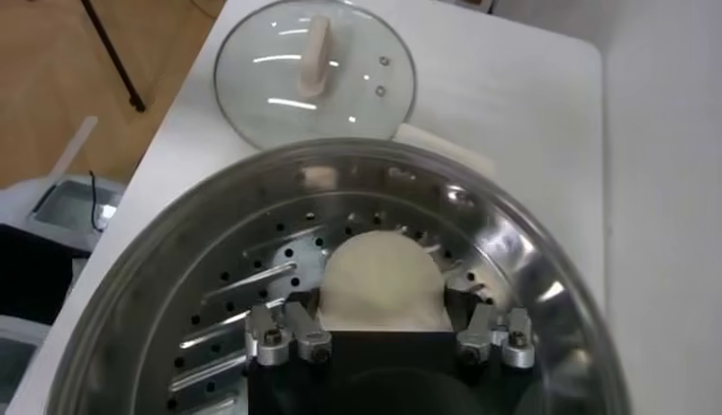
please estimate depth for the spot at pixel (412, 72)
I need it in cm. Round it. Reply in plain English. Somewhere near 54 centimeters.
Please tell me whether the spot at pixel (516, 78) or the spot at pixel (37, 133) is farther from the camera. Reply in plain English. Farther: the spot at pixel (37, 133)
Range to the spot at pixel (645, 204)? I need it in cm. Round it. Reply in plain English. It's roughly 44 centimeters from the lens.
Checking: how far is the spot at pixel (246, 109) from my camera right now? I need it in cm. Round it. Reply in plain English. I'd say 50 centimeters.
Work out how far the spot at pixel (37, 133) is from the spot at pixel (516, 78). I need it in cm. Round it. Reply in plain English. Straight line: 152 centimeters.
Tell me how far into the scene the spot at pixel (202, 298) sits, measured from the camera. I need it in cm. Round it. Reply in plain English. Roughly 27 centimeters from the viewpoint.
